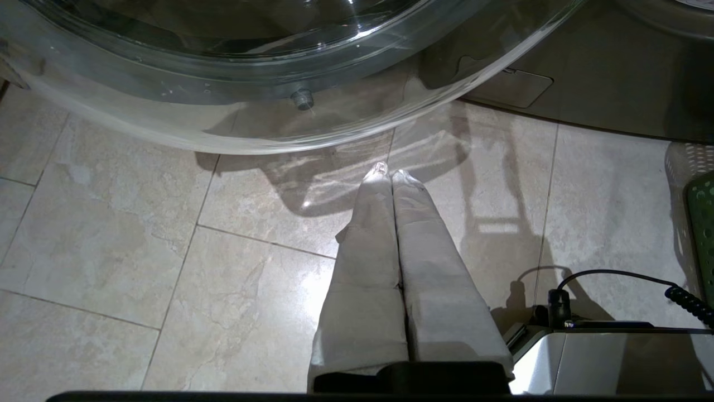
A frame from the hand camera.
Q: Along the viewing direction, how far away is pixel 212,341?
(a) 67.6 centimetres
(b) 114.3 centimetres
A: a
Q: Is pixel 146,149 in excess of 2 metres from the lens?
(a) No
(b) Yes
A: a
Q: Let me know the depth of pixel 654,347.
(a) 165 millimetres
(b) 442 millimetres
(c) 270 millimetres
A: b
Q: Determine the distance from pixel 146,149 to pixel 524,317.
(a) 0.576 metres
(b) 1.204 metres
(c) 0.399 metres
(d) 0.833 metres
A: d
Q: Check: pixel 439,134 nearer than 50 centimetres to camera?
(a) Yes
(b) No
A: b
